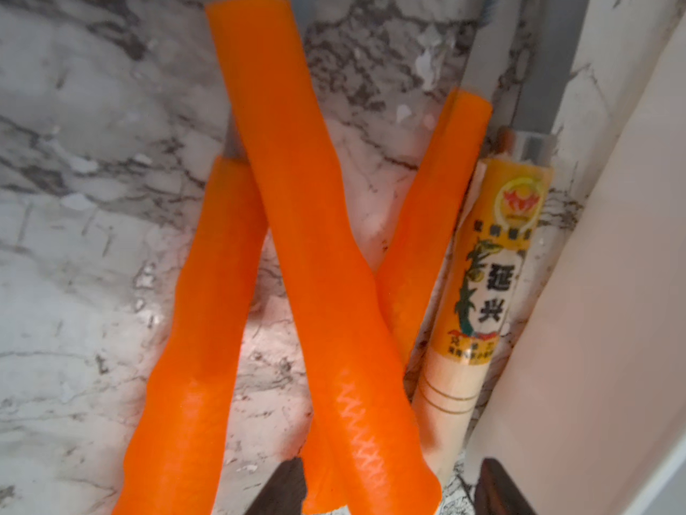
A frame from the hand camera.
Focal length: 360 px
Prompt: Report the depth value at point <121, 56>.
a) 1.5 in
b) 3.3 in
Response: b

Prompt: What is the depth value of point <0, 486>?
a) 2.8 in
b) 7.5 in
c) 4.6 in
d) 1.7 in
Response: c

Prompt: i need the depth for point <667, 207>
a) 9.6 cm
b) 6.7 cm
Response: a

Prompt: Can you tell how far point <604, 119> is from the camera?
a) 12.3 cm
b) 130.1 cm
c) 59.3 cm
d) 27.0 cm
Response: a

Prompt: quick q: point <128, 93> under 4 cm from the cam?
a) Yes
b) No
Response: b

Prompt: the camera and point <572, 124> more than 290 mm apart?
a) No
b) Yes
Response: a

